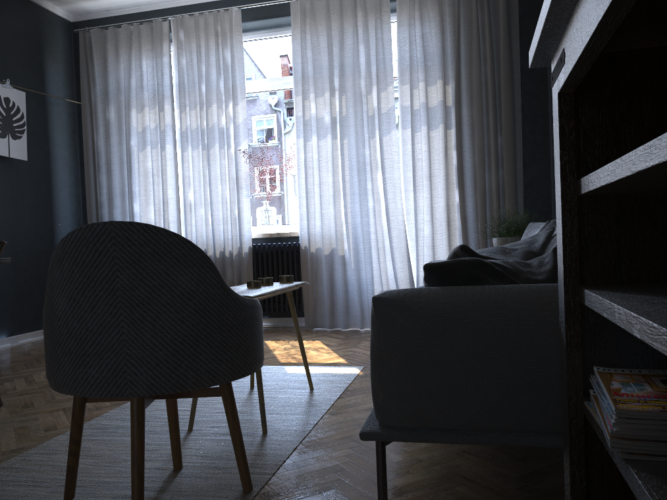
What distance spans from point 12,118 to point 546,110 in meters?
4.27

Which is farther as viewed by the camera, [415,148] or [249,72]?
[249,72]

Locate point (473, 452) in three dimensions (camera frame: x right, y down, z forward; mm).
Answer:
(475, 688, 1973)

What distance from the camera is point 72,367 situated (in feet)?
5.03

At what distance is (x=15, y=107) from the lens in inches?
187

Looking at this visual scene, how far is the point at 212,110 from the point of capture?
202 inches

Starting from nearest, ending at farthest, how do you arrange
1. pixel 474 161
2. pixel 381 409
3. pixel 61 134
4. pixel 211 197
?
pixel 381 409
pixel 474 161
pixel 211 197
pixel 61 134

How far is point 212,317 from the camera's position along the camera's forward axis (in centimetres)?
158

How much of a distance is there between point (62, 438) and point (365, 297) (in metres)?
2.88

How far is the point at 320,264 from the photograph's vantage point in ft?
16.2

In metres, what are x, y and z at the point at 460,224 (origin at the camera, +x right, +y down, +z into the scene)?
(1.01, -0.21, 4.65)

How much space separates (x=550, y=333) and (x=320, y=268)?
357 cm

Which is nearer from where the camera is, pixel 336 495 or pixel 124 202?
pixel 336 495

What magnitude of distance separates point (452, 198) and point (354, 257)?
36.0 inches

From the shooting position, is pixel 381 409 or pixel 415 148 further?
pixel 415 148

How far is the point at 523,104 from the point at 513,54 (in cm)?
40

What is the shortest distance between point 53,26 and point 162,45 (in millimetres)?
1070

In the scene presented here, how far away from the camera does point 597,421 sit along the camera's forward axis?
1091 mm

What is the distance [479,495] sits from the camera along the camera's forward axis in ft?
5.38

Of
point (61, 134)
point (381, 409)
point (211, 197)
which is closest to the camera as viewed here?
point (381, 409)

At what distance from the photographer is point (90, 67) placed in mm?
5412

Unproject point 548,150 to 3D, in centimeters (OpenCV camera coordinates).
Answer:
(171, -79, 465)

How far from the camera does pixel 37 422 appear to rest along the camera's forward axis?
254cm
